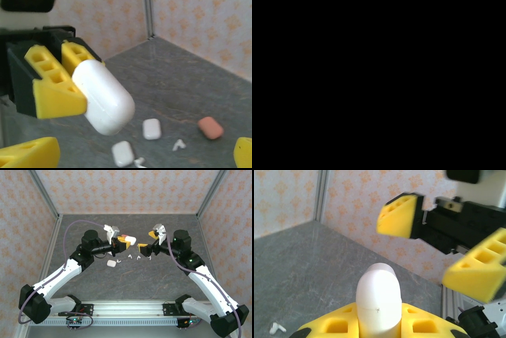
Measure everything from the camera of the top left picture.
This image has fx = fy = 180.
Question: How far must the fingertips go to be at the held case near (104, 98)? In inches, please. Tell me briefly.
Answer: 2.0 inches, roughly.

Question: fingertips—the coral-pink case near (210, 127) distance? In inches, please. Tell me briefly.
Answer: Distance is 15.6 inches.

